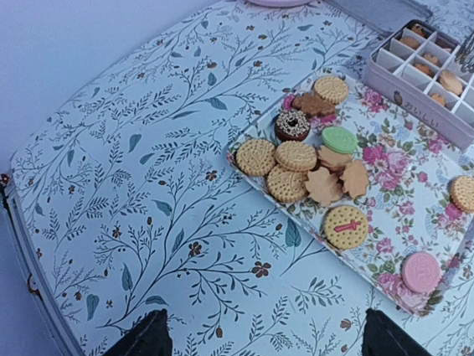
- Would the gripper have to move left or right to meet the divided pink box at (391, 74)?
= right
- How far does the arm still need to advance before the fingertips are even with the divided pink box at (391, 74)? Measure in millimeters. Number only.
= 288
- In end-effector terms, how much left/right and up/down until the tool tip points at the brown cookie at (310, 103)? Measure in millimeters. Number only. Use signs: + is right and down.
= +56, -26
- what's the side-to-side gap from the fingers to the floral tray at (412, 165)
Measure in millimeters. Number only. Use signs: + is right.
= +180
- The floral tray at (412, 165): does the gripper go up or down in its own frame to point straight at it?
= down
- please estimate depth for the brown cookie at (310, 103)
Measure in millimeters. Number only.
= 358
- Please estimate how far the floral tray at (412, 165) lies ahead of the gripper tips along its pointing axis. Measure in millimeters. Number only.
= 238
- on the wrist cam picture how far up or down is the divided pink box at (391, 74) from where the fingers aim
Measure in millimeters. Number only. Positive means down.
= -74
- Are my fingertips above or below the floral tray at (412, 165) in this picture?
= below
